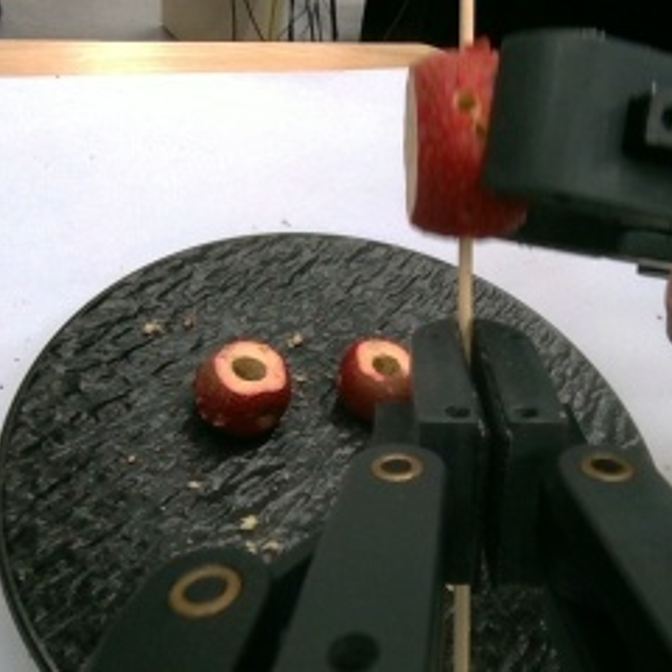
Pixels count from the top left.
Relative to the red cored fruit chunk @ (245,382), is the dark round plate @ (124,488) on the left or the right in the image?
Left.
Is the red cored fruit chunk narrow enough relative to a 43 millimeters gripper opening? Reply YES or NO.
YES.
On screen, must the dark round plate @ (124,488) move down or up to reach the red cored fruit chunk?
Up.
